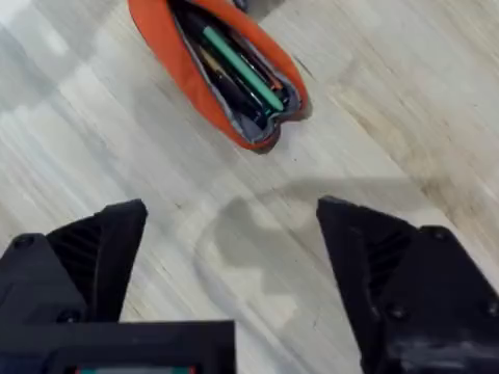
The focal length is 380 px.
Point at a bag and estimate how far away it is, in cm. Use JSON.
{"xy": [165, 19], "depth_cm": 35.5}
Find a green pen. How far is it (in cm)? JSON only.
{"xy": [198, 25], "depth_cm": 38.6}
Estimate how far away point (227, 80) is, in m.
0.394
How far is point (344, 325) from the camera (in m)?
0.418
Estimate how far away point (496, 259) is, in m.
0.393
